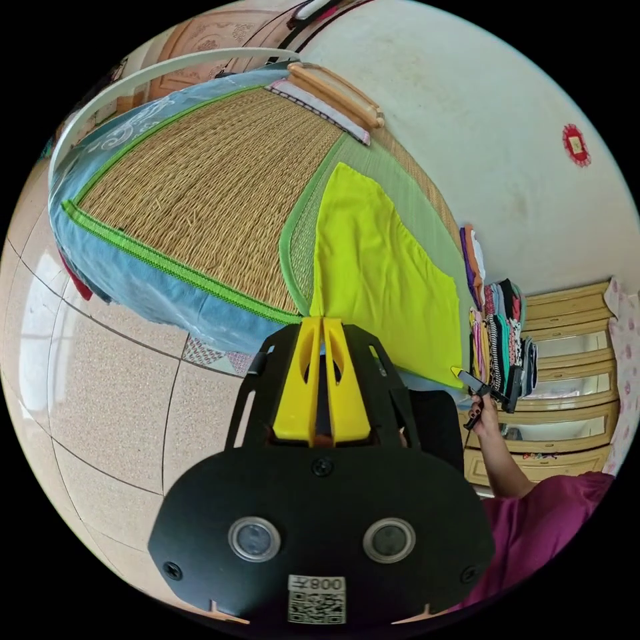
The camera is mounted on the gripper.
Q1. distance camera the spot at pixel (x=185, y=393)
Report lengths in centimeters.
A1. 76.8 cm.

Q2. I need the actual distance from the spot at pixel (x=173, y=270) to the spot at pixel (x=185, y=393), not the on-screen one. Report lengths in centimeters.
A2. 87.0 cm.

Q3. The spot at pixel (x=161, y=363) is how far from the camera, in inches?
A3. 28.1 in.

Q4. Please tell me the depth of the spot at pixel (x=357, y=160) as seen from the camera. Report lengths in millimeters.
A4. 508 mm.

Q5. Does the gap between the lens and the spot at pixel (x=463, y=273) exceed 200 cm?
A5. No.

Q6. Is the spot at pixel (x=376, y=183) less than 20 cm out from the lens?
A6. No.

